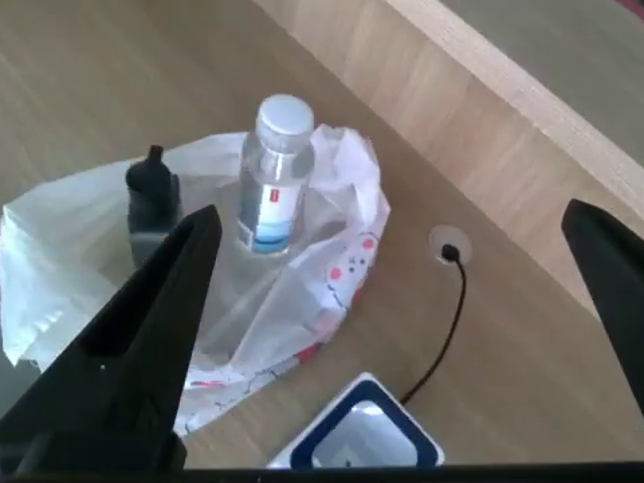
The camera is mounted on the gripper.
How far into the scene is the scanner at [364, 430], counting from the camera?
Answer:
Depth: 0.373m.
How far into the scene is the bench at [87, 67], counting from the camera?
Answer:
Depth: 0.534m.
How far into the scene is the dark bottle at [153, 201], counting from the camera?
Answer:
Depth: 0.362m.
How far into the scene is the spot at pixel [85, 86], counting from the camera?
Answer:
Depth: 0.520m.
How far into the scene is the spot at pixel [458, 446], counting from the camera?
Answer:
Depth: 0.417m.
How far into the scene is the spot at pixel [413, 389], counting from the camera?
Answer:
Depth: 0.432m.
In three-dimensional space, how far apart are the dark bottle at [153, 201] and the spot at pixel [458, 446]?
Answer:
Roughly 0.361m.
